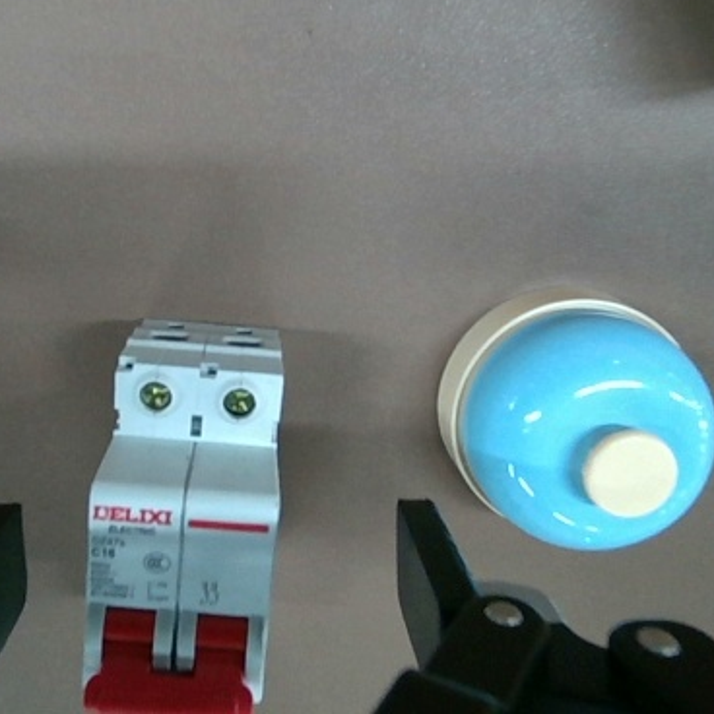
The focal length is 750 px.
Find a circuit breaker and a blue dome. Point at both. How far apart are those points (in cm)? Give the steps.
Circuit breaker: at (189, 519), depth: about 13.7 cm
Blue dome: at (577, 435), depth: about 16.2 cm
Gap across the image: about 8.2 cm
Depth gap = 16.2 - 13.7 = 2.5 cm
Total distance = sqrt(gap across the image^2 + depth gap^2) = sqrt(8.2^2 + 2.5^2) = 8.6 cm
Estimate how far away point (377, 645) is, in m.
0.21
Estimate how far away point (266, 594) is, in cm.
13.8
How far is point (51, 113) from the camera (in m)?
0.18
